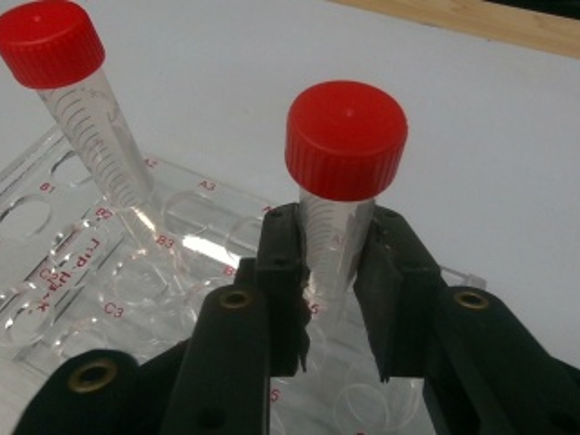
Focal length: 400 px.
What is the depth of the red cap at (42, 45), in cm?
8.7
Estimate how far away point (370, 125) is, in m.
0.052
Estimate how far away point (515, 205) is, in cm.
20.9
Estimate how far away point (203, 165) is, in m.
0.230
